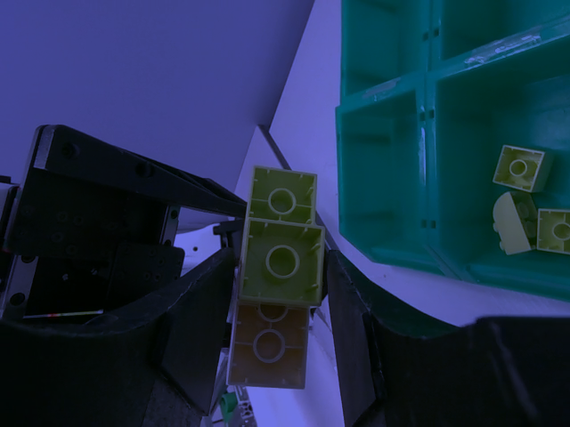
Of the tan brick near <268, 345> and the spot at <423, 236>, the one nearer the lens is the tan brick near <268, 345>.
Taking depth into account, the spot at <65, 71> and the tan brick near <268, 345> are 60.7 cm apart.
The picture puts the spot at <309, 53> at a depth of 58.7 cm.
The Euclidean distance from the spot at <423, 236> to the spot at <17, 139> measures 67.6 cm.
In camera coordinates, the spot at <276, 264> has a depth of 15.0 cm.
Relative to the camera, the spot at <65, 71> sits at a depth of 55.2 cm.
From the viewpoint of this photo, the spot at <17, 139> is 59.7 cm away.
